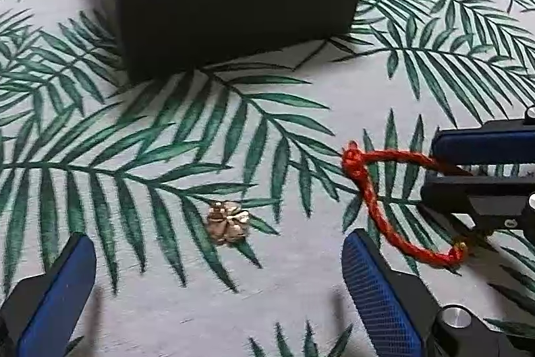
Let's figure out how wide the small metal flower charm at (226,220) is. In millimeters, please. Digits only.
15
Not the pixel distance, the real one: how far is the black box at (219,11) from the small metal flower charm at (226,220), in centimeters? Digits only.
9.0
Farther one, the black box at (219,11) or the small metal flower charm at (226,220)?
black box
